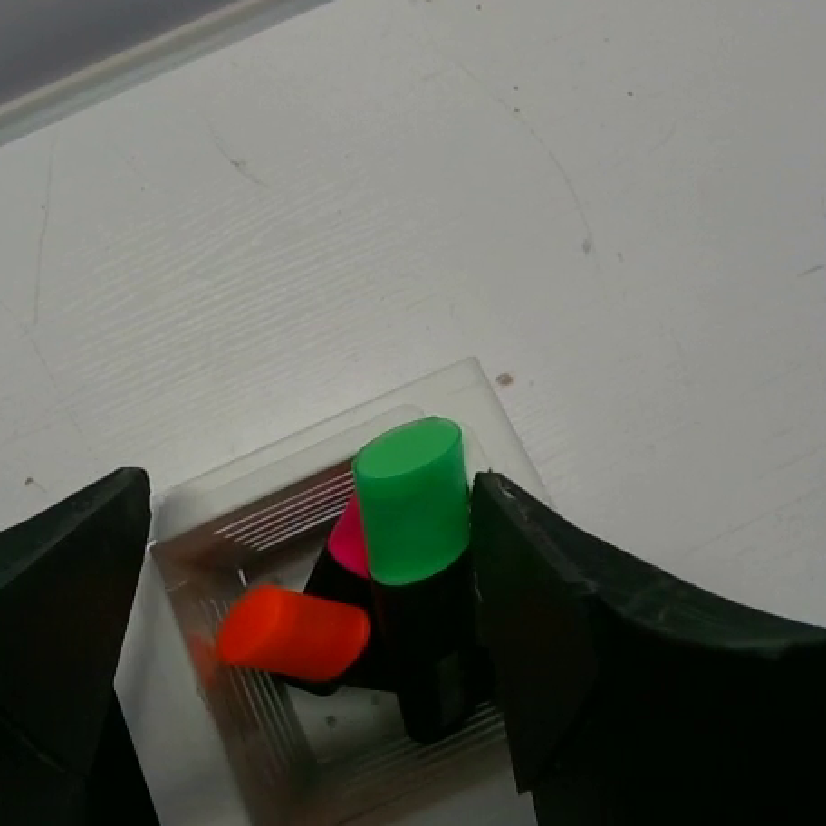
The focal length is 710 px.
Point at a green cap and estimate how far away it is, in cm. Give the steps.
Position in the image: (408, 471)
Endpoints: (404, 427), (421, 578)
Size in the image = √((421 - 404)² + (578 - 427)²) = 152 px
Actual size ≈ 3.4 cm
Distance from the camera = focal length · actual size / size in the image = 710 · 3.4 / 152 = 15.9 cm
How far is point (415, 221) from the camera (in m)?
0.33
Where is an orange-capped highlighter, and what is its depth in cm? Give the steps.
Position in the image: (292, 634)
Endpoints: (283, 674), (303, 595)
Size in the image = √((303 - 283)² + (674 - 595)²) = 81 px
Actual size ≈ 2.1 cm
Distance from the camera = focal length · actual size / size in the image = 710 · 2.1 / 81 = 18.4 cm
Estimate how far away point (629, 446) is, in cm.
29.1
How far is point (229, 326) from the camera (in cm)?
31.7
